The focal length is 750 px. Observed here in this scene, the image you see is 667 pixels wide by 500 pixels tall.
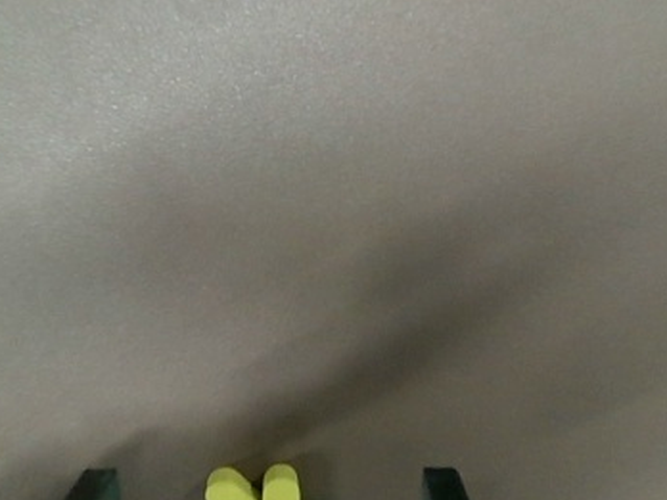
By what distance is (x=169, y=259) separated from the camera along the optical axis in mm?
175

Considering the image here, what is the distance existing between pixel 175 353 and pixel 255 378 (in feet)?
0.066

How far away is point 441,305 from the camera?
0.183m

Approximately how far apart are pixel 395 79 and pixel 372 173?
23 millimetres

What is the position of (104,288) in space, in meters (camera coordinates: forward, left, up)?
(0.174, 0.054, -0.009)

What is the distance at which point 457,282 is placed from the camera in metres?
0.182

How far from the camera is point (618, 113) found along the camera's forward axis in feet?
0.592

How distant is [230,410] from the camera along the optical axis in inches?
7.14

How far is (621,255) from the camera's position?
0.609ft

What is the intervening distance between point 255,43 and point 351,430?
9.6 centimetres

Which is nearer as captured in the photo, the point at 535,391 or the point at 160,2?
the point at 160,2

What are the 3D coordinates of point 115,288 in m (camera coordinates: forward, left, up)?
(0.174, 0.051, -0.009)

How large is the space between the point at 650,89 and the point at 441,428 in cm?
9.8

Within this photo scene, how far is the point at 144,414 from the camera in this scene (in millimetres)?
179

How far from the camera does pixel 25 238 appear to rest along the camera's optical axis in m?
0.171

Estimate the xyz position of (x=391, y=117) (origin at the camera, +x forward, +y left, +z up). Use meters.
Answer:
(0.175, -0.014, 0.031)

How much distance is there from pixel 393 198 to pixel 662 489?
0.341 feet

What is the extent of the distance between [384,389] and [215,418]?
0.137ft

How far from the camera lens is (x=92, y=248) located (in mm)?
173
